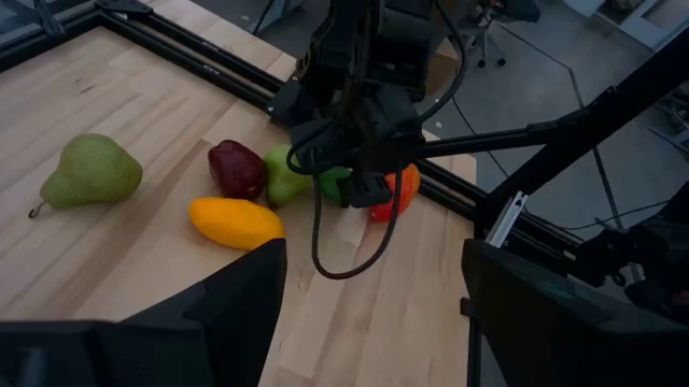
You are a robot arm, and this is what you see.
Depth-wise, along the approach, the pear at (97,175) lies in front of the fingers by 25.0 centimeters.
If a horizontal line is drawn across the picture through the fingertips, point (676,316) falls below it.
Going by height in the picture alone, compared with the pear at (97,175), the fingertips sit lower.
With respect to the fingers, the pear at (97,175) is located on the left.
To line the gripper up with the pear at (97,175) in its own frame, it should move 27.2 centimeters to the left and 4.7 centimeters down.
